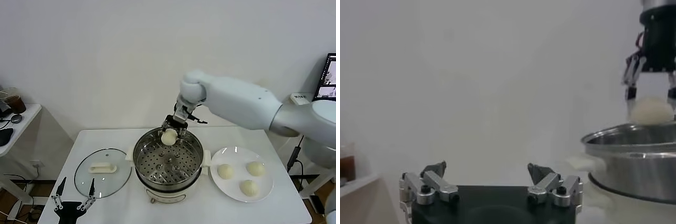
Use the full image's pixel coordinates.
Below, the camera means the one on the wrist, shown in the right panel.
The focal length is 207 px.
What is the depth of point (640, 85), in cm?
66.7
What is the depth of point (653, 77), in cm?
66.5
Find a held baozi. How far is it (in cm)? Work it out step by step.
Pixel: (651, 109)
Endpoints: (650, 98), (652, 124)
Size in pixels = √((652 − 650)² + (124 − 98)²) = 26 px
Physical size ≈ 5.0 cm
Depth = focal length × physical size / size in pixels = 207 × 5.0 / 26 = 39.8 cm
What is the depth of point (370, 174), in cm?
73.2
